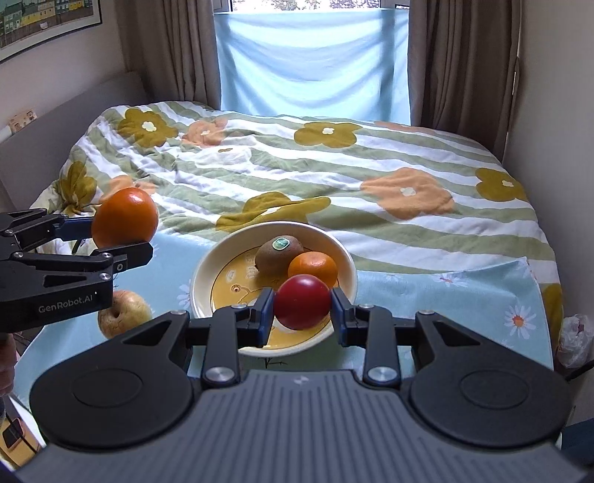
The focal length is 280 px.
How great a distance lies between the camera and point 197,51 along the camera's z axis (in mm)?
1265

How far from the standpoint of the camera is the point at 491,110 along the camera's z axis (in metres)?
1.047

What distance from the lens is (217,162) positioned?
1.002m

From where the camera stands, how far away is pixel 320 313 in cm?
12.9

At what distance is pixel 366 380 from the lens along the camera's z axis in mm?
58

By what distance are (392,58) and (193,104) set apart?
1.151 metres

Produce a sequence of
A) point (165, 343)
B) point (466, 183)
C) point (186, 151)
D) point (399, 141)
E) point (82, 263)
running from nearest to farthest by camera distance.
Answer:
point (165, 343) → point (82, 263) → point (466, 183) → point (399, 141) → point (186, 151)

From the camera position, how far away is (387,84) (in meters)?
1.315

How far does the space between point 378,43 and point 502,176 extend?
920mm

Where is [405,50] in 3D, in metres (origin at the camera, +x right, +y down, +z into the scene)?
(0.557, -0.941, 1.159)

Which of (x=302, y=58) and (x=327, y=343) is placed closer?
(x=327, y=343)

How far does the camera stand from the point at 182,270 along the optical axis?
1.248ft

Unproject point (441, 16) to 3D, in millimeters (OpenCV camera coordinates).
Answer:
(648, -977, 862)

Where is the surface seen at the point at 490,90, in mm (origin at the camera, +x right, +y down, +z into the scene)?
(935, -680, 992)

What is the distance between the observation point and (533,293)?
0.277 metres

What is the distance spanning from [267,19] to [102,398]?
1.675 m

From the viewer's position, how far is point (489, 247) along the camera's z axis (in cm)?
57.3

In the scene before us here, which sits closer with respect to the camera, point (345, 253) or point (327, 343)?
point (327, 343)

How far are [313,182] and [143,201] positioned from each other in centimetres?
70.4

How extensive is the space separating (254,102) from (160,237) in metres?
1.364

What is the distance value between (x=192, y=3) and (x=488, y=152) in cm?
169.1

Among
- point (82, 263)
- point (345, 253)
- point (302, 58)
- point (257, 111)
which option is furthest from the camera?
point (257, 111)

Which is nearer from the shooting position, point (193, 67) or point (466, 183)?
point (466, 183)
